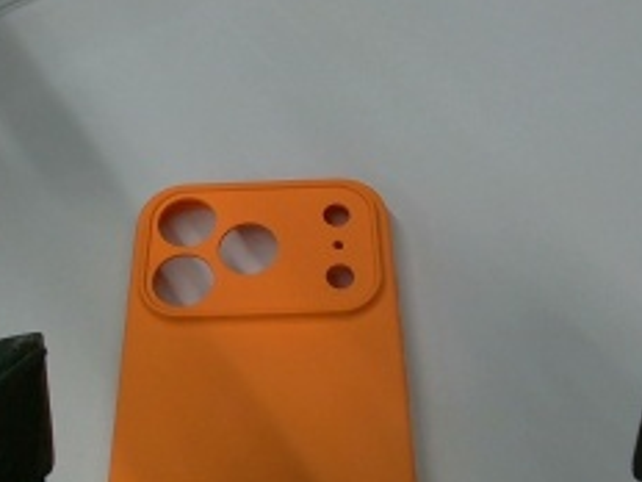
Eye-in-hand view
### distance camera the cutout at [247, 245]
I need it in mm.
175

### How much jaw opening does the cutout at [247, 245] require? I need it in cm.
1.6

